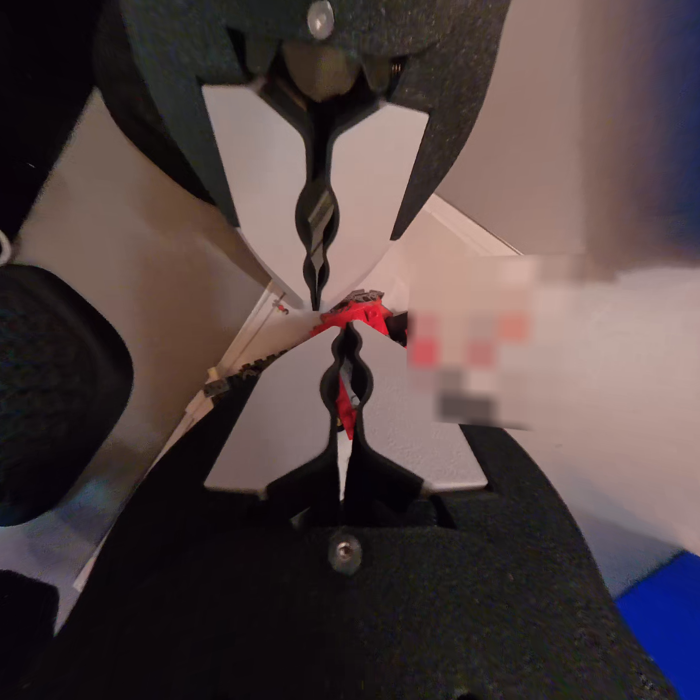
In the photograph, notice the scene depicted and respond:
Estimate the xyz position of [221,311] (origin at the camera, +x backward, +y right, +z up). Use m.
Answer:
(-0.182, -0.080, 0.024)

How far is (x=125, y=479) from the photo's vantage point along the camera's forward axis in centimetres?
21.0

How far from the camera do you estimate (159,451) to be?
20.3cm

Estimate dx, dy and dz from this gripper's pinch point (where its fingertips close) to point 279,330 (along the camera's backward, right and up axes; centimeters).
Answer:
(-3.4, -4.2, 0.2)

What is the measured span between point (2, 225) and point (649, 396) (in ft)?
1.292

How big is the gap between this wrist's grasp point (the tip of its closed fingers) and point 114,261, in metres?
0.162

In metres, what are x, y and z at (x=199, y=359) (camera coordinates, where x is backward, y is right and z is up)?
(-0.189, -0.097, -0.006)

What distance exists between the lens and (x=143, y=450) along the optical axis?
0.671 ft

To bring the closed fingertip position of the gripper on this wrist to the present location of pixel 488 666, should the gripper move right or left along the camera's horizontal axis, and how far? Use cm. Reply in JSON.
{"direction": "right", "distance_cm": 1.9}

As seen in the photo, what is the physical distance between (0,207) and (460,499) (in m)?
0.291

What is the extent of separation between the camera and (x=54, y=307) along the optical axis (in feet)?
0.594

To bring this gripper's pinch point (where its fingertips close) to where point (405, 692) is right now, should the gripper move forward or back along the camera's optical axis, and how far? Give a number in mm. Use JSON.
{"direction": "back", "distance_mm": 107}

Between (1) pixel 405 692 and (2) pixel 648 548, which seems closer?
(1) pixel 405 692

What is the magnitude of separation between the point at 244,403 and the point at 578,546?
82 millimetres

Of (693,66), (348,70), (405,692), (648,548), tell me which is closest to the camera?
(405,692)

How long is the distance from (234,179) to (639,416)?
0.220 m

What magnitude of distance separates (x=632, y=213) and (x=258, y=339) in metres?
0.207

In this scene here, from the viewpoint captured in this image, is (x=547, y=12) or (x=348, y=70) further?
(x=547, y=12)

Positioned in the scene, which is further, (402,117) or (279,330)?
(279,330)

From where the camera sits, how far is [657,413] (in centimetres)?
15.5

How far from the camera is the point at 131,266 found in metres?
0.186

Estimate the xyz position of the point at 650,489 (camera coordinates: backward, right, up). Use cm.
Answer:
(-16.0, 16.4, -7.6)

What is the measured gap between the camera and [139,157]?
175 millimetres

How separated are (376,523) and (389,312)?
0.415 feet

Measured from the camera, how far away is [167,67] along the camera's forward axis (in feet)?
0.244

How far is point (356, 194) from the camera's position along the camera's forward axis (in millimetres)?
100

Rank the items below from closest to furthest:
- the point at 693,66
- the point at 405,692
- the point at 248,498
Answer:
the point at 405,692 < the point at 248,498 < the point at 693,66
